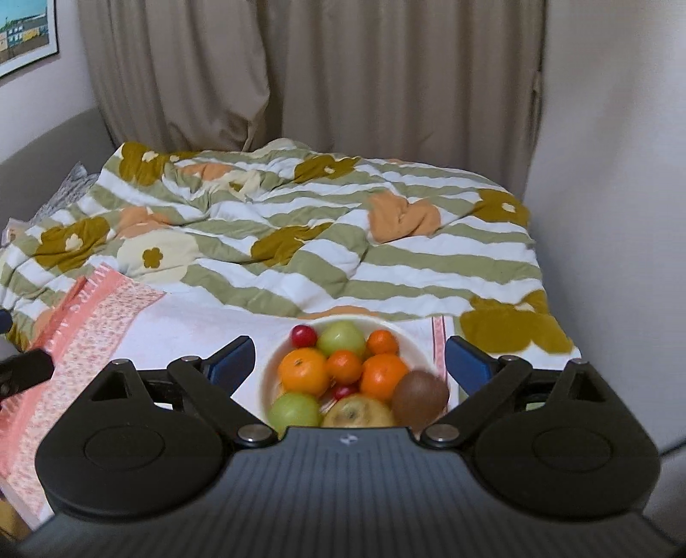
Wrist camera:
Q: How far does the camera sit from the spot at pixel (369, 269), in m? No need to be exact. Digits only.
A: 0.80
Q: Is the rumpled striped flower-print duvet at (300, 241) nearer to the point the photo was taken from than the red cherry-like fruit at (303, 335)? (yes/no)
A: no
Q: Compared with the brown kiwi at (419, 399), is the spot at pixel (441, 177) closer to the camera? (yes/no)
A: no
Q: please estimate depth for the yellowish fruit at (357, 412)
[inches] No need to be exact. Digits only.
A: 11
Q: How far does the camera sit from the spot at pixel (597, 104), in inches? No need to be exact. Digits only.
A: 23
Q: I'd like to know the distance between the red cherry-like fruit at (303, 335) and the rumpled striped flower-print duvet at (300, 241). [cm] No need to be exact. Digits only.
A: 49
